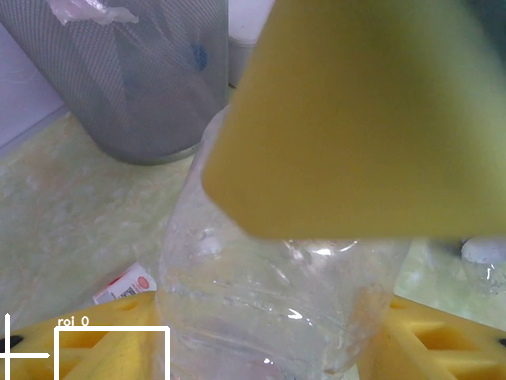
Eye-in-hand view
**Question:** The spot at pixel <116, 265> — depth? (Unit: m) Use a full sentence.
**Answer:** From the lens, the spot at pixel <116, 265> is about 0.353 m away.

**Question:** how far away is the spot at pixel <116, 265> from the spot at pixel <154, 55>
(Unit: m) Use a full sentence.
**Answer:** The vector from the spot at pixel <154, 55> to the spot at pixel <116, 265> has a length of 0.231 m.

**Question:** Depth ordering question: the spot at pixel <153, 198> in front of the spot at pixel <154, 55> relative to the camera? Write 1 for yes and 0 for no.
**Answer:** 0

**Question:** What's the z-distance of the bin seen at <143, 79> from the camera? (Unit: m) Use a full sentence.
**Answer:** From the viewpoint of this photo, the bin seen at <143, 79> is 0.305 m away.

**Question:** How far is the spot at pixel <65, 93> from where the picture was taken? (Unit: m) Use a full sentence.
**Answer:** The spot at pixel <65, 93> has a depth from the camera of 0.342 m.

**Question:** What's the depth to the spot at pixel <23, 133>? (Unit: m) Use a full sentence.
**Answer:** The camera is separated from the spot at pixel <23, 133> by 0.460 m.

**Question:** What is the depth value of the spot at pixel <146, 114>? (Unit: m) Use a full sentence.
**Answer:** The image puts the spot at pixel <146, 114> at a depth of 0.347 m.

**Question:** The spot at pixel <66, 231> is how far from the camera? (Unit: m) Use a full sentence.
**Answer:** The spot at pixel <66, 231> appears at a camera distance of 0.375 m.

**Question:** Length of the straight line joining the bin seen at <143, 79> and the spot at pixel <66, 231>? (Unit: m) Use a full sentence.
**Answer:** Going straight from the bin seen at <143, 79> to the spot at pixel <66, 231> covers 0.211 m.

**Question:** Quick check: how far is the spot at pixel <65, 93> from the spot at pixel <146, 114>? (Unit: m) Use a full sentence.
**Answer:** The real-world distance between the spot at pixel <65, 93> and the spot at pixel <146, 114> is approximately 0.092 m.

